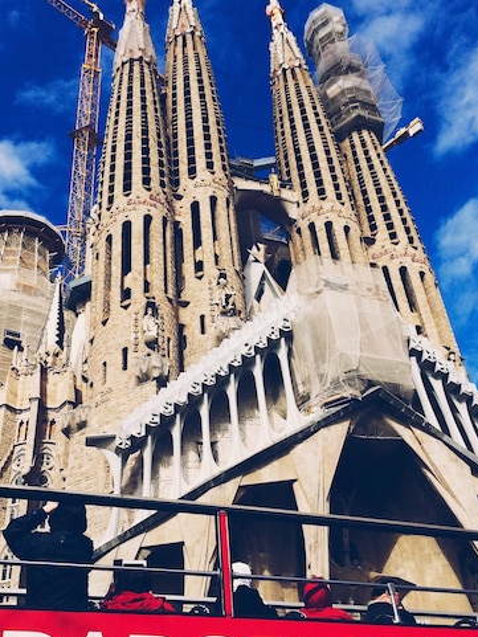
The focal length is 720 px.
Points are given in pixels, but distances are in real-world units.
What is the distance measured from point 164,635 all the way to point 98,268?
25.2 meters

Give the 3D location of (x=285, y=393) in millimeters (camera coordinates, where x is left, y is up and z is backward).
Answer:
(-1350, -2197, -20766)

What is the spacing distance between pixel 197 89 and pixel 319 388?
72.9ft

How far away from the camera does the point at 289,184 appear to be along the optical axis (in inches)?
1426

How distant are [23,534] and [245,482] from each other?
13062mm

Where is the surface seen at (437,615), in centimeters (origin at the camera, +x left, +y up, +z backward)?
(-142, -212, -506)

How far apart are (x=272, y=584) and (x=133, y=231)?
594 inches

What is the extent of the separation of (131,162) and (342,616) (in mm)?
27778

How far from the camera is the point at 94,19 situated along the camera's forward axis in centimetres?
5750

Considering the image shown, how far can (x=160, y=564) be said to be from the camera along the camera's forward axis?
1841 cm

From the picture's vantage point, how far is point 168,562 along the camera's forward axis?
18.4m

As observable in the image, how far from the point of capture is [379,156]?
123ft

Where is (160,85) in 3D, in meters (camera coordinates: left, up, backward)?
(4.15, 12.38, -38.25)

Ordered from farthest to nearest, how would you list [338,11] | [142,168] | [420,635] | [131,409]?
[338,11] > [142,168] > [131,409] > [420,635]

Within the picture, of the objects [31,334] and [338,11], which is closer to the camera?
[31,334]

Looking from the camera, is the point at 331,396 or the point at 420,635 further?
the point at 331,396

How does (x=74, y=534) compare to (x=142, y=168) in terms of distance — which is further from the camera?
(x=142, y=168)

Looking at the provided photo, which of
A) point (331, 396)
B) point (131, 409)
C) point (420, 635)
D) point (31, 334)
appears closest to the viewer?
point (420, 635)

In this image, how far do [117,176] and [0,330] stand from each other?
10.7 metres

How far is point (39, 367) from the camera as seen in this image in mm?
29840

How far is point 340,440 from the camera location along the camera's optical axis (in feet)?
58.8

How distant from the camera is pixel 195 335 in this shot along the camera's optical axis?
2708cm

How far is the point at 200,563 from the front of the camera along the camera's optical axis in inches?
624
